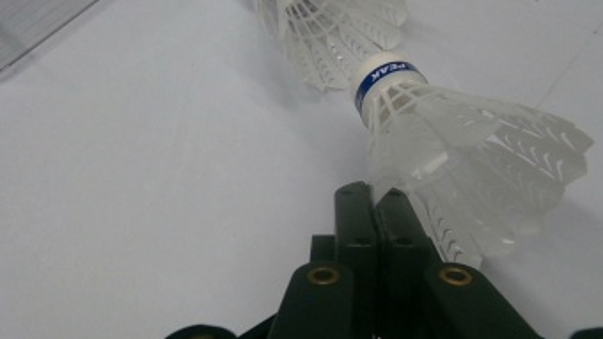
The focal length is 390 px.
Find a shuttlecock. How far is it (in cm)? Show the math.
Pixel: (330, 27)
Endpoints: (279, 41), (399, 41)
Size in the image = 399 − 279 = 120 px
True size ≈ 6.3 cm
Distance = focal length × true size / size in the image = 390 × 6.3 / 120 = 20.5 cm
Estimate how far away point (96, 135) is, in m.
0.195
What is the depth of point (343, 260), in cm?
8.0
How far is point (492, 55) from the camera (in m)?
0.184
